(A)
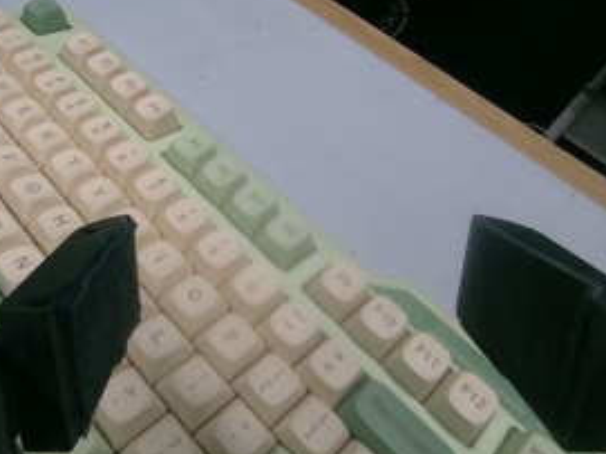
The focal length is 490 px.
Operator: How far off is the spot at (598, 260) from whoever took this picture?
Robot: 31.2 cm
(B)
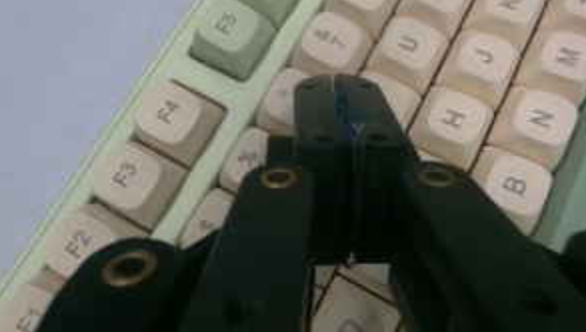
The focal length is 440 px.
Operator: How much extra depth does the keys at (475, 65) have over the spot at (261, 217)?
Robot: 4.0 cm
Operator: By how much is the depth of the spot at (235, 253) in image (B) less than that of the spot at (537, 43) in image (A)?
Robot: 146.1 cm
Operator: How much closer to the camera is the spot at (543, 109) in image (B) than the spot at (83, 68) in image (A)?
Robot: 12.0 cm
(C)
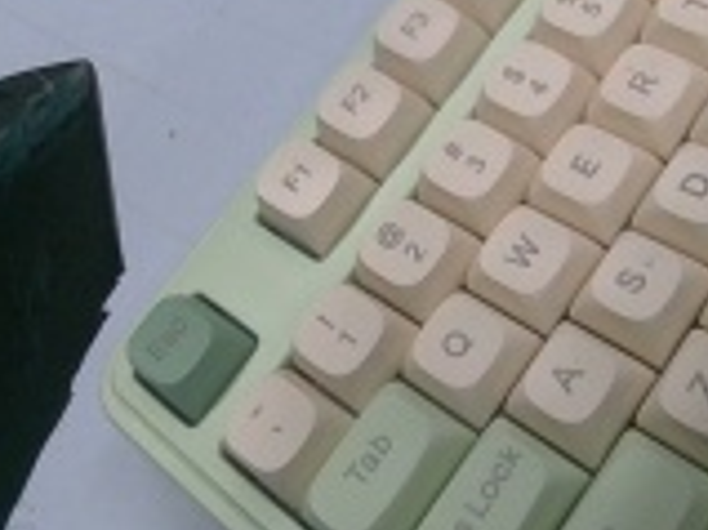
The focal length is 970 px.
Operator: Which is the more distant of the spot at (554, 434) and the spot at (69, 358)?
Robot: the spot at (554, 434)
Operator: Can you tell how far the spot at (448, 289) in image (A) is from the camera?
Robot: 25.2 cm
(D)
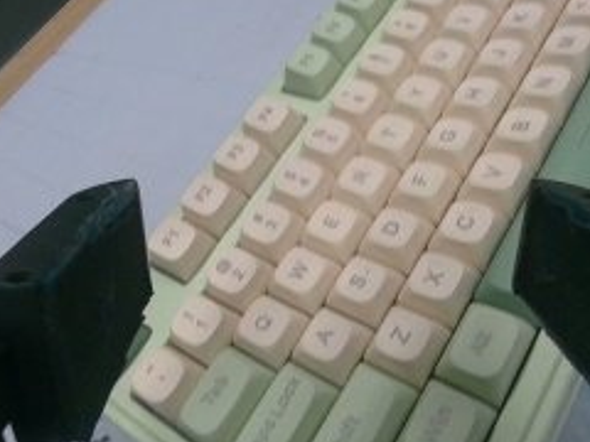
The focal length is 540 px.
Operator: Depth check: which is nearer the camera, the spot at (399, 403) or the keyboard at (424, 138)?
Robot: the spot at (399, 403)
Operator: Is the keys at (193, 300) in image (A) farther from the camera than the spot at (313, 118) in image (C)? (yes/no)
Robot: no
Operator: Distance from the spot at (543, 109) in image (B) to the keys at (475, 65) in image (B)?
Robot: 2.0 cm
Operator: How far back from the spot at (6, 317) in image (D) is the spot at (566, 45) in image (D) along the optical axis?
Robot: 10.5 cm
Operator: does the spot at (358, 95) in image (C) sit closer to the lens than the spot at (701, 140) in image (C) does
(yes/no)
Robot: no
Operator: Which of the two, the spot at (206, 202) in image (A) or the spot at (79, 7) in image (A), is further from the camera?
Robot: the spot at (79, 7) in image (A)
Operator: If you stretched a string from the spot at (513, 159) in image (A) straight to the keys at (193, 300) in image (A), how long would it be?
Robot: 28.7 cm
